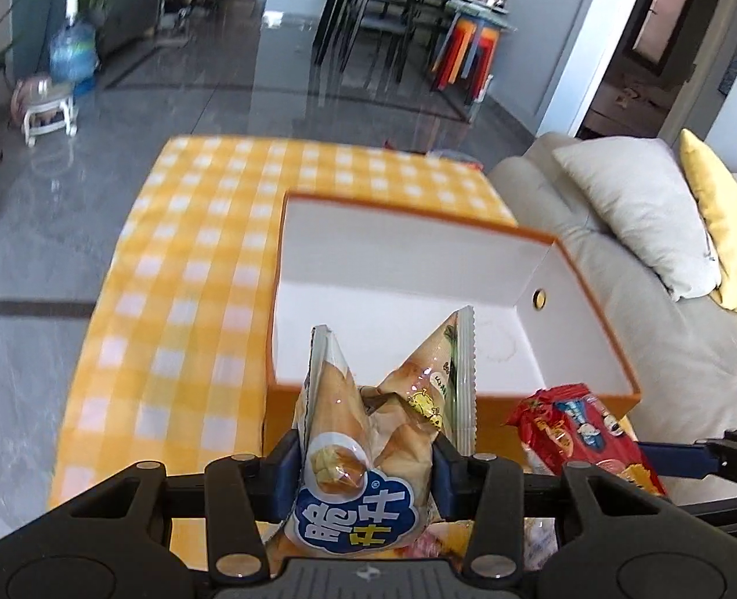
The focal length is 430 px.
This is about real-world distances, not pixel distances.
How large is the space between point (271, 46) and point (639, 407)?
323.2cm

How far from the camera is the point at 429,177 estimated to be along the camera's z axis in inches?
28.07

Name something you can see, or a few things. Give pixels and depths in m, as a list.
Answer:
- yellow-checked worktop [180, 274]: 0.424 m
- pale chip bag [365, 471]: 0.111 m

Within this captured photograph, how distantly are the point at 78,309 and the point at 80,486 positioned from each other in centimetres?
73.3

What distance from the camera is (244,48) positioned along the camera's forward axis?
8.649 ft

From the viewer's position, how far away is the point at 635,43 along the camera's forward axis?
343.8 cm

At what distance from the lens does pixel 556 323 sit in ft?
1.39

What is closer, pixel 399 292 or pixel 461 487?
pixel 461 487

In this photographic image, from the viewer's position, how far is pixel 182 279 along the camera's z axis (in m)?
0.42

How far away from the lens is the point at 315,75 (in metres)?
2.39

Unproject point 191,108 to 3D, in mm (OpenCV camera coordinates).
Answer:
(-793, -882, 1717)

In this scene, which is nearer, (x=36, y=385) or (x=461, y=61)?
(x=36, y=385)

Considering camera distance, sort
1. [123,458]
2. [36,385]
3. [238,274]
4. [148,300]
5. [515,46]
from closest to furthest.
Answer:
1. [123,458]
2. [148,300]
3. [238,274]
4. [36,385]
5. [515,46]

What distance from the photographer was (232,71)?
2191 millimetres

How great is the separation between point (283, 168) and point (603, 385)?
517 millimetres

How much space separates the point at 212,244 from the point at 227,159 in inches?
8.24

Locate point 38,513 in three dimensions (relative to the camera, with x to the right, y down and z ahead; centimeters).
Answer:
(-56.2, 34.7, 50.5)

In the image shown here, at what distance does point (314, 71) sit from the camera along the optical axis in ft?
8.03
